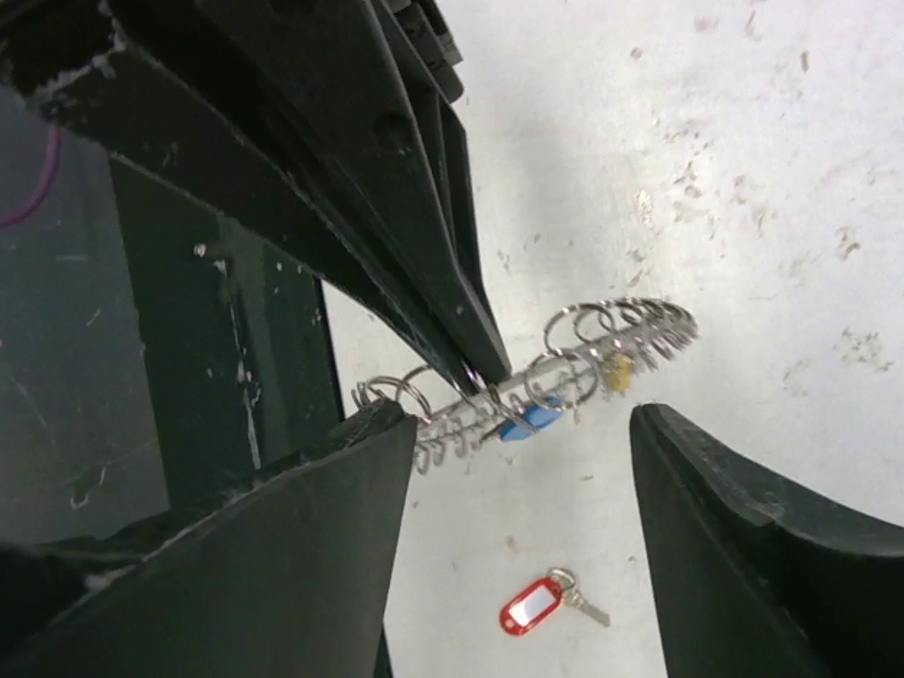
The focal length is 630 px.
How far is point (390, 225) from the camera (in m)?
0.137
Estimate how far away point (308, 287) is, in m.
0.434
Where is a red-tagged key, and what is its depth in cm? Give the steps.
Position in the image: (537, 602)
Endpoints: (503, 629), (560, 583)
Size in the image = sqrt((560 - 503)**2 + (629 - 583)**2) = 73 px
Physical size ~ 5.1 cm
Distance = focal length * physical size / size in the image = 630 * 5.1 / 73 = 44.0 cm
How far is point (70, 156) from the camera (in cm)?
44.6
